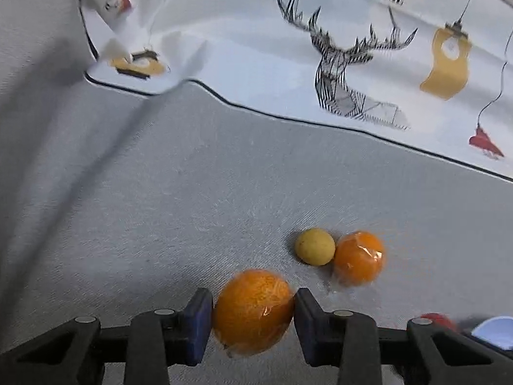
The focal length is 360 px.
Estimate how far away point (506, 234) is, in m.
0.354
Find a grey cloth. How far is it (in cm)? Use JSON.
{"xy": [119, 215], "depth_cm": 23.3}
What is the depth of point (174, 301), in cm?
21.6
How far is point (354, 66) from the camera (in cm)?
41.0
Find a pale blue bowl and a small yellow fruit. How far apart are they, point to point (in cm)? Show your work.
Pale blue bowl: pixel (507, 334), depth ≈ 25.7 cm
Small yellow fruit: pixel (314, 247), depth ≈ 25.1 cm
Gap across the image ≈ 20.7 cm
Depth gap = 25.7 - 25.1 = 0.6 cm
Total distance = √(gap across the image² + depth gap²) = √(20.7² + 0.6²) = 20.7 cm
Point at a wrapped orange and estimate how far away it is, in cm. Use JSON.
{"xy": [359, 257], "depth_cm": 24.1}
